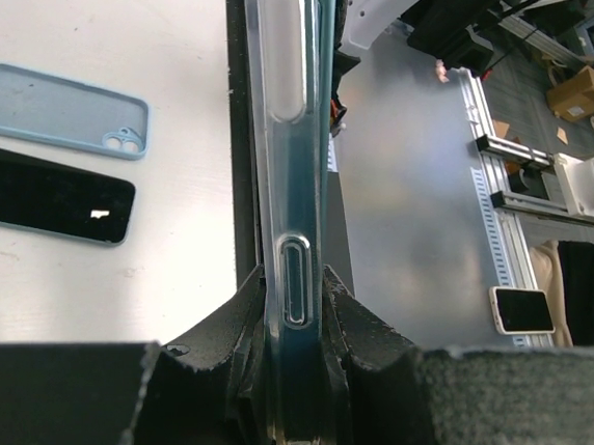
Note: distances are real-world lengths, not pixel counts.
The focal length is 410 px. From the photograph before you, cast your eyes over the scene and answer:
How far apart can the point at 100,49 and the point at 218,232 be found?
24.3 cm

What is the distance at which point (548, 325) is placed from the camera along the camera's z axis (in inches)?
28.03

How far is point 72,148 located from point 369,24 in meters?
0.34

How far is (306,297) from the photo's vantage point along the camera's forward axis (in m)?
0.09

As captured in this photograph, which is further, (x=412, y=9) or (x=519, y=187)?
(x=519, y=187)

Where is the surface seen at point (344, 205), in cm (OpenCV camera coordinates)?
(6.6, -2.3, 56.9)

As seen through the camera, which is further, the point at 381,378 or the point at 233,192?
the point at 233,192

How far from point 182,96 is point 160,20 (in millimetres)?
110

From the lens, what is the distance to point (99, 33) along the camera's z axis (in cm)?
45.5

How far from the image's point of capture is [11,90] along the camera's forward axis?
1.265 feet

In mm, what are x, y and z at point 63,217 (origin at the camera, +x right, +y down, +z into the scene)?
(-215, -5, 373)

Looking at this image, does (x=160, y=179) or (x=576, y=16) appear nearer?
(x=160, y=179)

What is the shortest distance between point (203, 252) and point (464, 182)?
52.0 centimetres

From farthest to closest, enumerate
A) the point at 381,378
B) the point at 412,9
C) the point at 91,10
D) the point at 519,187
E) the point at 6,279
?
1. the point at 519,187
2. the point at 412,9
3. the point at 91,10
4. the point at 6,279
5. the point at 381,378

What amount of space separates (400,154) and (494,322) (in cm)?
31.4

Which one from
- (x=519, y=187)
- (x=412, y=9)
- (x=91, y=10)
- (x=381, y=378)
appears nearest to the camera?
(x=381, y=378)

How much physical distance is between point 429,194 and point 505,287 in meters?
0.21

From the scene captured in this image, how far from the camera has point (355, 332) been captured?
84mm

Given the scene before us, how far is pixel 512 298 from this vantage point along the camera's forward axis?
2.246ft

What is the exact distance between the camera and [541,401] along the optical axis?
1.22 inches

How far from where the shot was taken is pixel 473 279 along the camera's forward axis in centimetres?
66.3

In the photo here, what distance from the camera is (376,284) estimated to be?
55.4cm

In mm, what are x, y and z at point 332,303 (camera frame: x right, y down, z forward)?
(9, 20, 102)
